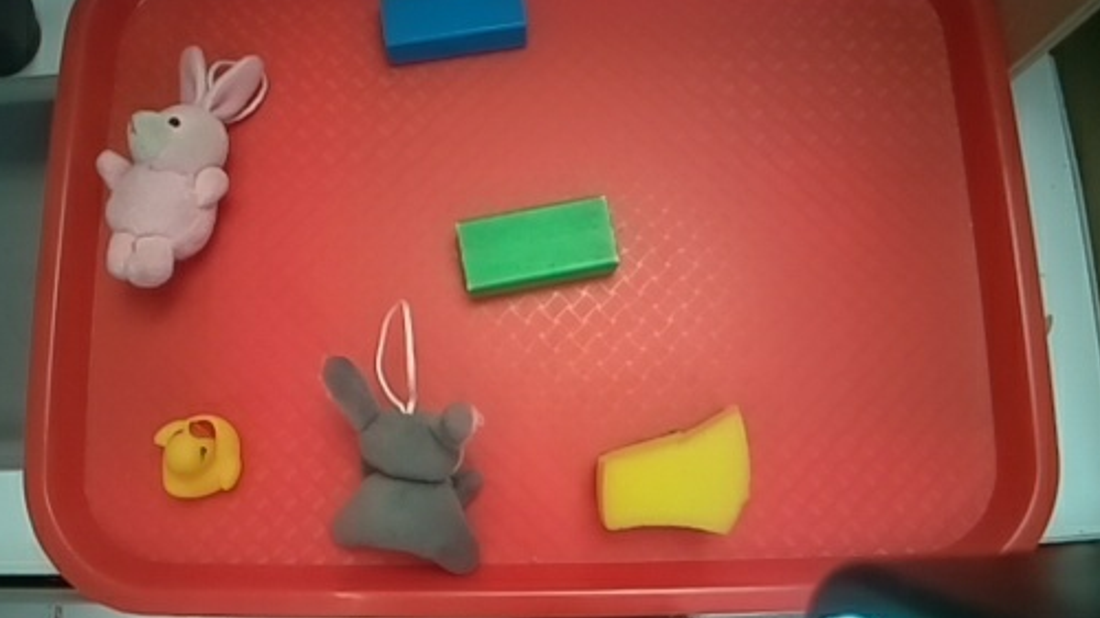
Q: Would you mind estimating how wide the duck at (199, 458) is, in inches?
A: The duck at (199, 458) is approximately 1.2in in width.
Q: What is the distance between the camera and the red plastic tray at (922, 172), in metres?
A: The camera sees the red plastic tray at (922, 172) at a depth of 0.298m.
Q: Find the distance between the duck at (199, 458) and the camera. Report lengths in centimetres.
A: Relative to the camera, the duck at (199, 458) sits at a depth of 27.2cm.
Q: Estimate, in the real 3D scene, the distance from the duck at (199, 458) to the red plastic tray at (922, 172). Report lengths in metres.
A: The distance of the duck at (199, 458) from the red plastic tray at (922, 172) is about 0.314m.
